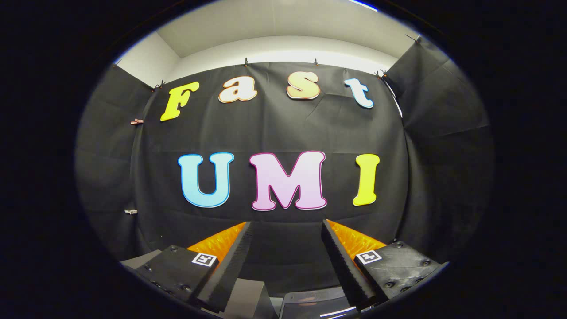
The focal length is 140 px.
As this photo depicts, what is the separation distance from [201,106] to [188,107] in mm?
82

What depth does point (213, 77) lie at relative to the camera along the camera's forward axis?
1.865ft

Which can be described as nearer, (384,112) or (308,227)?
(308,227)

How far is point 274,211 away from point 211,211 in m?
0.268

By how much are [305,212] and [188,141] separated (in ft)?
2.031

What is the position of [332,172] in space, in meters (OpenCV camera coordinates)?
(0.181, 0.049, 0.558)

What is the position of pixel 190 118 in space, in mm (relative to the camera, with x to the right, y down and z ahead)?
(-463, -240, 533)

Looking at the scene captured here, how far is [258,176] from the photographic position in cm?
53.4

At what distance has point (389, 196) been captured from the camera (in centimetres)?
56.4

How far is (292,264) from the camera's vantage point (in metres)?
0.474

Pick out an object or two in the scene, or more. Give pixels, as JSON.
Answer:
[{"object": "pale glint", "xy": [339, 313]}]

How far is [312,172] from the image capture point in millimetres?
550

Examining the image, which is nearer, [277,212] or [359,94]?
[277,212]

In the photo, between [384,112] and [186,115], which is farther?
[384,112]

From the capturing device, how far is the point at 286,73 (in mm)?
601

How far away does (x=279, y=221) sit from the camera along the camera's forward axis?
0.520 metres

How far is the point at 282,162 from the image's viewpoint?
0.548 meters

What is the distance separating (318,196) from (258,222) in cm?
26.7
